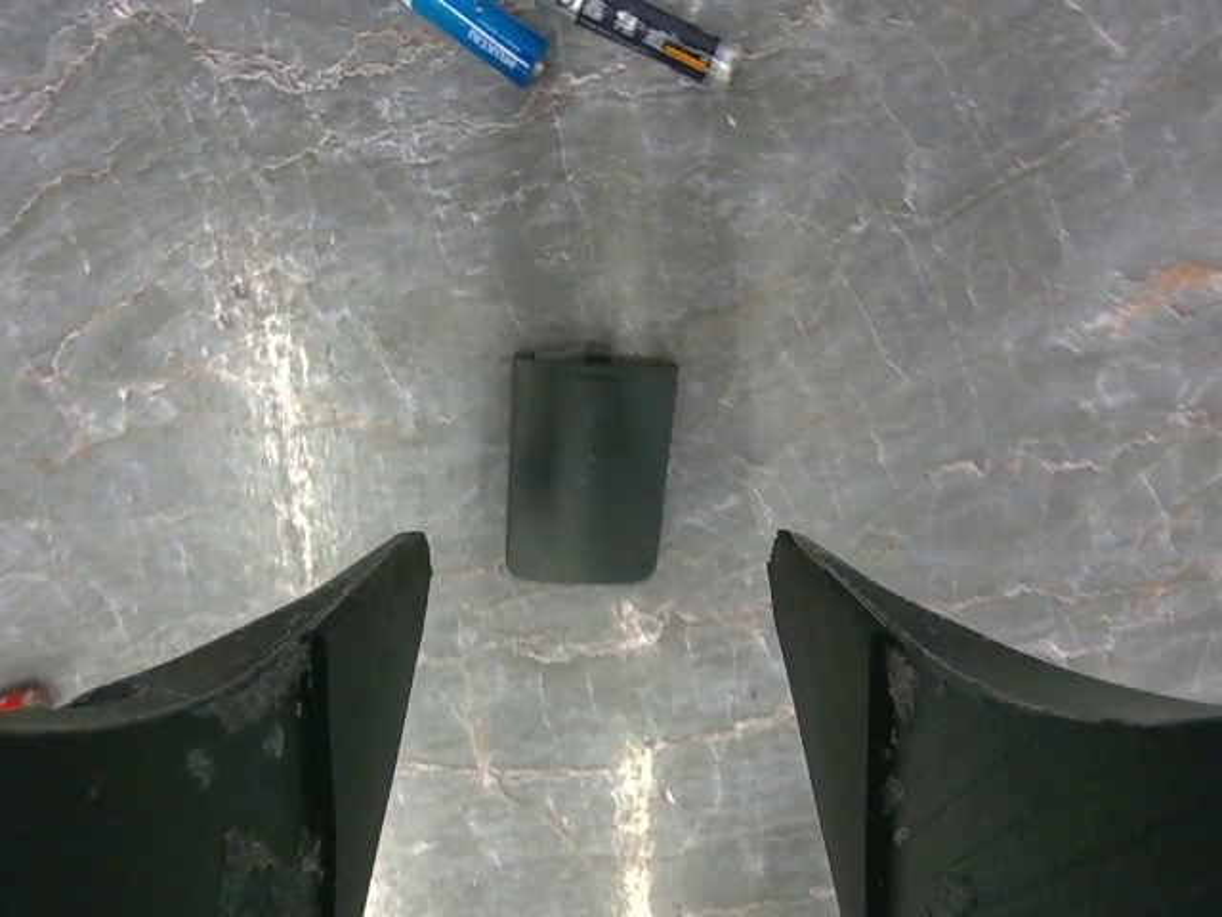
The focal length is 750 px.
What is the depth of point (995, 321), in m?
0.18
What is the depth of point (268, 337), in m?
0.17
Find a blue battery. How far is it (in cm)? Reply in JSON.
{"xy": [478, 33], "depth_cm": 14.4}
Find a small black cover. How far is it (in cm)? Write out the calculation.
Position in the image: (592, 465)
Endpoints: (586, 584), (596, 345)
Span in the image = √((596 - 586)² + (584 - 345)²) = 239 px
Real span ≈ 5.9 cm
Distance = focal length × real span / span in the image = 750 × 5.9 / 239 = 18.5 cm
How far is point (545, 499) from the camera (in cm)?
17.9
